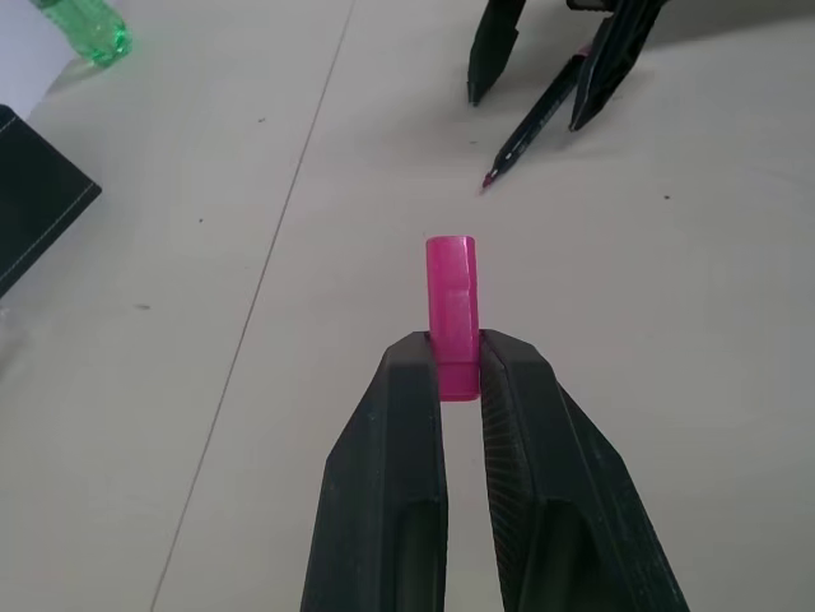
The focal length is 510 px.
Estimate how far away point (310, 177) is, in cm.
33.5
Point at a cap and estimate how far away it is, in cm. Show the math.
Location: (451, 307)
Edges: (450, 236), (457, 401)
Size in pixels = sqrt((457 - 450)^2 + (401 - 236)^2) = 165 px
Actual size ≈ 3.2 cm
Distance = focal length * actual size / size in pixels = 510 * 3.2 / 165 = 9.9 cm
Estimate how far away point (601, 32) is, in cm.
23.4
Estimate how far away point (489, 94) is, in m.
0.308
